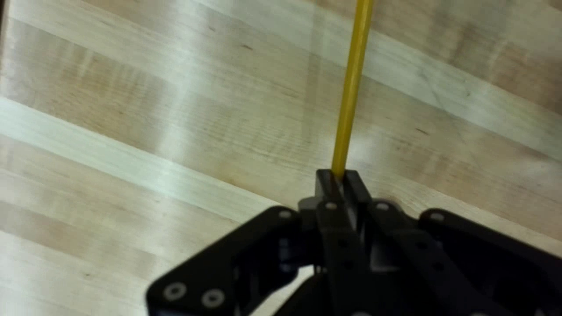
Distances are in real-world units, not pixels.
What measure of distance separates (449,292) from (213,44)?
0.186 m

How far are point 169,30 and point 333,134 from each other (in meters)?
0.126

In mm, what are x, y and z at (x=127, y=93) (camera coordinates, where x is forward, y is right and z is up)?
(217, -104, 44)

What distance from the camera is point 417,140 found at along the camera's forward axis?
8.73 inches

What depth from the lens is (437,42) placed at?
20.2 cm

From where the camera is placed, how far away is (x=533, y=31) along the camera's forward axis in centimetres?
19.9

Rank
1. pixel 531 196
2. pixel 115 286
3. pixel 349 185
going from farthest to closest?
1. pixel 115 286
2. pixel 531 196
3. pixel 349 185

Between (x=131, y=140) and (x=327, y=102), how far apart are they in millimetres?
139

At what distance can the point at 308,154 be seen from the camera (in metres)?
0.227

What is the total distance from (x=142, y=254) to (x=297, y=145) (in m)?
0.152

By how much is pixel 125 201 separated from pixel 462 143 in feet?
0.806

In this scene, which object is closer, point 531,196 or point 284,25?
point 284,25

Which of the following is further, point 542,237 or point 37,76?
point 542,237

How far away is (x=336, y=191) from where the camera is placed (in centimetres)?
14.3

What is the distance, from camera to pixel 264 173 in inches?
9.15

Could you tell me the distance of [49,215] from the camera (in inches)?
9.71

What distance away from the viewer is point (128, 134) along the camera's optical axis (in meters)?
0.226

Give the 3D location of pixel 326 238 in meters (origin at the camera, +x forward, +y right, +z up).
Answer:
(0.099, 0.014, -0.025)

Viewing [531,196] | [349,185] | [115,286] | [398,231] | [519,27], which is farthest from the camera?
[115,286]

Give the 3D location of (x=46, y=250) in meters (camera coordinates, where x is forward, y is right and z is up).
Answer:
(0.256, -0.187, -0.074)

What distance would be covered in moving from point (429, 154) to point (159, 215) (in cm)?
20.2

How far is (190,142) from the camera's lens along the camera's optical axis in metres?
0.227
